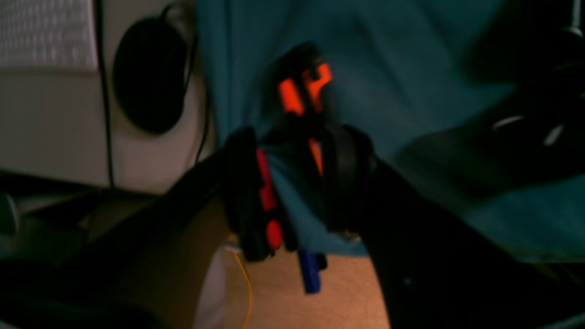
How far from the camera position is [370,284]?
1044mm

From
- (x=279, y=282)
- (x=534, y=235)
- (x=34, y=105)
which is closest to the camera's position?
(x=534, y=235)

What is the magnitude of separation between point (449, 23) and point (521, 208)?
0.447ft

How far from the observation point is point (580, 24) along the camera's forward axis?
13.8 cm

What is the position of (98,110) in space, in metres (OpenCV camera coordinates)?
(-0.220, -0.063, 0.273)

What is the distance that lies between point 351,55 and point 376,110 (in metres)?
0.045

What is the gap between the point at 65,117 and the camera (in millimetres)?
289

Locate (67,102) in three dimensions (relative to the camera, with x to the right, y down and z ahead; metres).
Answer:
(-0.267, -0.075, 0.284)

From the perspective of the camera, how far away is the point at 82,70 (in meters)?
0.266

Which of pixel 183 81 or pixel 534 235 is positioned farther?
pixel 183 81

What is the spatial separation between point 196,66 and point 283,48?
0.288ft

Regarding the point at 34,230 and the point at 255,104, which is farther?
the point at 34,230

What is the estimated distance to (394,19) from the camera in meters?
0.173

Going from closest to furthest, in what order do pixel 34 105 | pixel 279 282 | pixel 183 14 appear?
pixel 183 14 → pixel 34 105 → pixel 279 282

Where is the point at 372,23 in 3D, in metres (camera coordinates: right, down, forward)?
(0.054, -0.103, 0.177)

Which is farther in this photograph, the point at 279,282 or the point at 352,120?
the point at 279,282

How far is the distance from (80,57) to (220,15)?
6.80 inches

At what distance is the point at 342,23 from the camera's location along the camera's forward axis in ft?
0.602

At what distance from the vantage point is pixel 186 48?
22.8 cm

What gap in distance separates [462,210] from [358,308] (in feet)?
3.524

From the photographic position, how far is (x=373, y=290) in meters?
1.043

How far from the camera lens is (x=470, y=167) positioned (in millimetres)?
175

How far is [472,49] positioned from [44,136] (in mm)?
456
